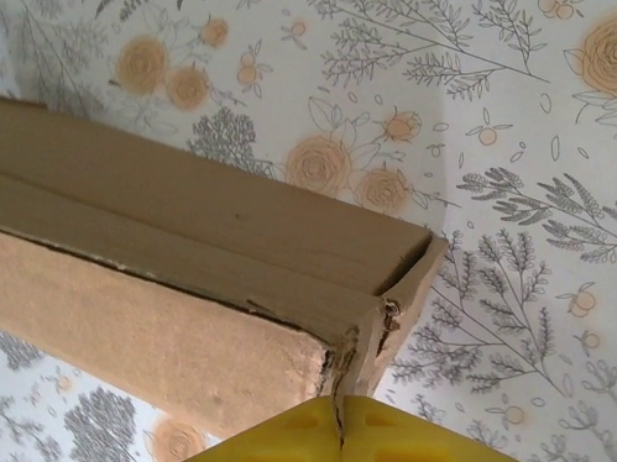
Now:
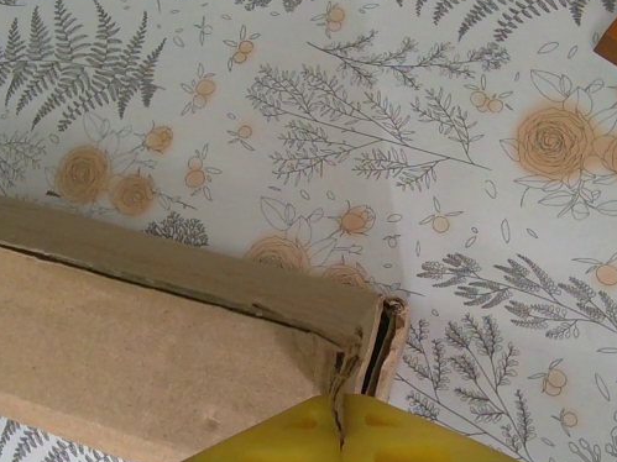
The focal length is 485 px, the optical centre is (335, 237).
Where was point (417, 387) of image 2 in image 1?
[443, 294]
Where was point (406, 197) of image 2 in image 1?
[455, 105]
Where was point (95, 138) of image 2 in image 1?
[154, 29]
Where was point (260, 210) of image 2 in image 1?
[307, 110]
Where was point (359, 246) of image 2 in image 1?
[402, 153]
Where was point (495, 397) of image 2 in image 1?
[519, 311]
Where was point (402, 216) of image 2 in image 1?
[449, 126]
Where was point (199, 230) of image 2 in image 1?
[248, 127]
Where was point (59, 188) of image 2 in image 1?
[120, 77]
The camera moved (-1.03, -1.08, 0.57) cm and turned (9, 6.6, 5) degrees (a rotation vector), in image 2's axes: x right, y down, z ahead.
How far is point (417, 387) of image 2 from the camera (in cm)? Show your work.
Same point in image 1: (443, 294)
Lens distortion: small
Without the rotation = (443, 294) rotated by (-9, -6.6, -5) degrees = (396, 364)
Shift in y = 364 − 387 = -23 px
Pixels from centre = 364 − 237 = 127 px
Depth = (focal length × move down − pixels from centre × move ahead) ÷ shift = (485 × (-1.08) − 127 × 0.57) ÷ (-23) = (-523.8 − 72.39) ÷ (-23) = -596.19 ÷ (-23) = 25.9 cm
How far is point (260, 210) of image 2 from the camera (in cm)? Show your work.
Same point in image 1: (307, 110)
Lens distortion: small
Without the rotation = (307, 110) rotated by (-9, -6.6, -5) degrees = (244, 193)
Shift in y = 193 − 210 = -17 px
Pixels from centre = 193 − 237 = -44 px
Depth = (focal length × move down − pixels from centre × move ahead) ÷ shift = (485 × (-1.08) − (-44) × 0.57) ÷ (-17) = (-523.8 − (-25.08)) ÷ (-17) = -498.72 ÷ (-17) = 29.3 cm
